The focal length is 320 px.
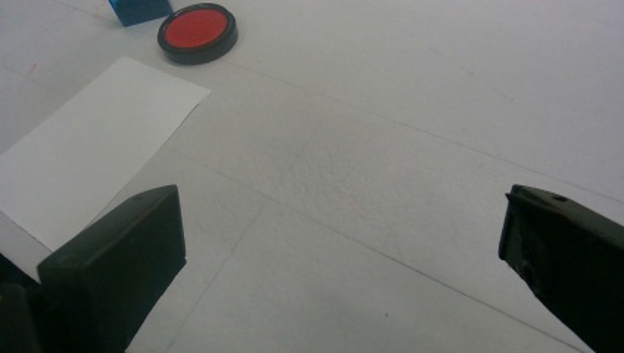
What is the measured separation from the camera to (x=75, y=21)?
31.7 centimetres

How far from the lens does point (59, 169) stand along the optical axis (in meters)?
0.223

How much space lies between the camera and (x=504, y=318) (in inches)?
6.16

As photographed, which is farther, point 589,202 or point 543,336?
point 589,202

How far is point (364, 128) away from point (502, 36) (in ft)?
0.497

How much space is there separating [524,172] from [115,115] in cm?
29.2

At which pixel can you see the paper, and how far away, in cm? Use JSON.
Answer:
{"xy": [89, 144], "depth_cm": 23.3}

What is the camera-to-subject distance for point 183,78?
0.263 meters

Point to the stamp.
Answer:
[139,9]

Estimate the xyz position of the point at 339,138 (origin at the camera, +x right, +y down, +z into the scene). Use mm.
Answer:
(19, -25, 220)

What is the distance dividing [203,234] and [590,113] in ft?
0.874

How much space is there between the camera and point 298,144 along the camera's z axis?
220 millimetres

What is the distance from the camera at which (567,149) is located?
20.3 centimetres

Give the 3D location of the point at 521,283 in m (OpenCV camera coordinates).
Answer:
(0.108, 0.055, 0.164)

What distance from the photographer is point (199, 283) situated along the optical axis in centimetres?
17.6

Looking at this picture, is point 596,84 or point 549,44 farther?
point 549,44

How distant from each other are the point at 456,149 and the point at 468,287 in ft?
0.289

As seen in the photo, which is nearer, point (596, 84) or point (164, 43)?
point (596, 84)

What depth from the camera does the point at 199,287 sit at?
175 mm
